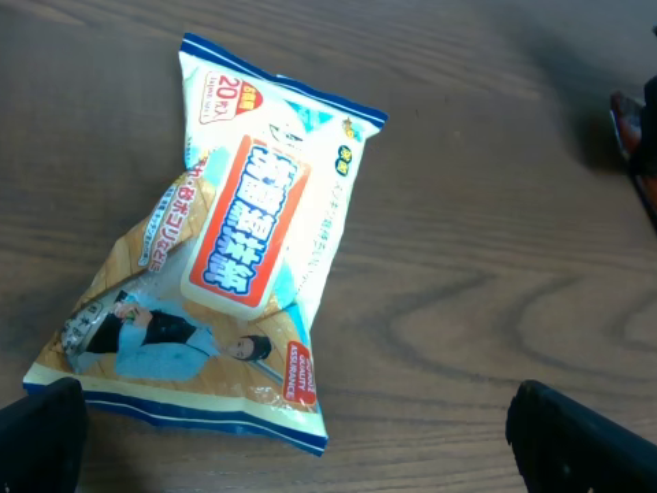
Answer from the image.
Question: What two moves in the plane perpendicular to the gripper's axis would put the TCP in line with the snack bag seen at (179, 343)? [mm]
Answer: Move the gripper 52 millimeters left and 57 millimeters down.

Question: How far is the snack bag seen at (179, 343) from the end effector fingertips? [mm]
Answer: 121 millimeters from the fingertips.

